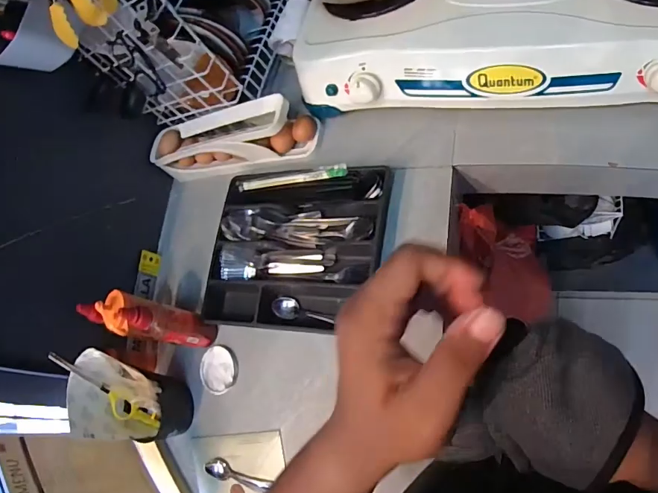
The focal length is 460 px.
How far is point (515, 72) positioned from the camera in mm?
594

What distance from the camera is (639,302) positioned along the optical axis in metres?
1.24

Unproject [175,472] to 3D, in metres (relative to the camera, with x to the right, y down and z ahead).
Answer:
(-0.307, 0.367, 0.722)

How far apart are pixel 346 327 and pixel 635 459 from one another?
18.6 cm

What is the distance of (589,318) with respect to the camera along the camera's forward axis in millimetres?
1286

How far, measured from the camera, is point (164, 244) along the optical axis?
35.40 inches

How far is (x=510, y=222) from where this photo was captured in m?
0.97

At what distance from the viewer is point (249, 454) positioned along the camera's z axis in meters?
0.68

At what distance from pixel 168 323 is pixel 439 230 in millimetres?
437

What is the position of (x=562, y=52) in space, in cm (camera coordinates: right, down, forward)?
(30.1, -29.2, 55.3)

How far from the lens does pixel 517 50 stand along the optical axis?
0.58 meters

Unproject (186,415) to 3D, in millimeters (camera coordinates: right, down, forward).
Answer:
(-270, 272, 748)

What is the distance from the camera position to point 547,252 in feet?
4.11

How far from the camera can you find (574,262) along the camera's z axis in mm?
1245
